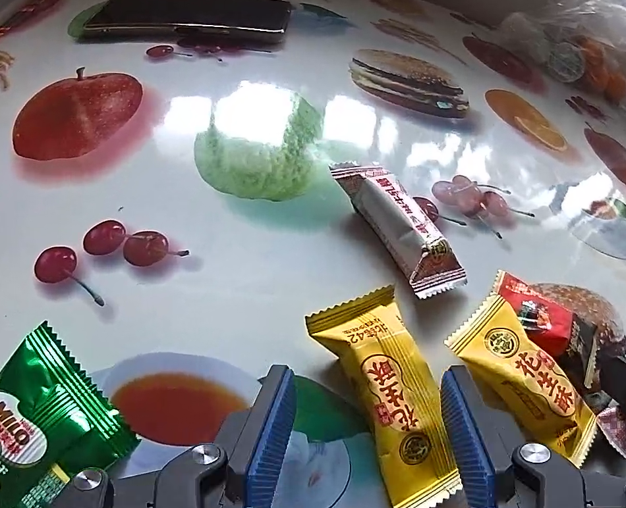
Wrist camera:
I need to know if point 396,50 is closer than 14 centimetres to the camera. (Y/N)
N.

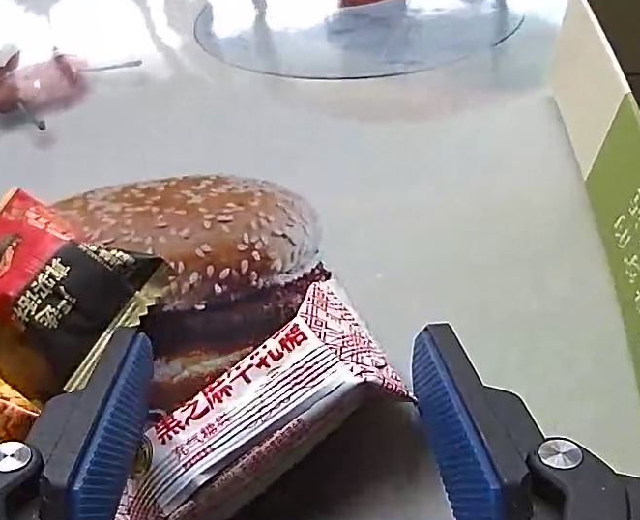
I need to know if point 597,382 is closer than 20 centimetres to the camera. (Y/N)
Y.

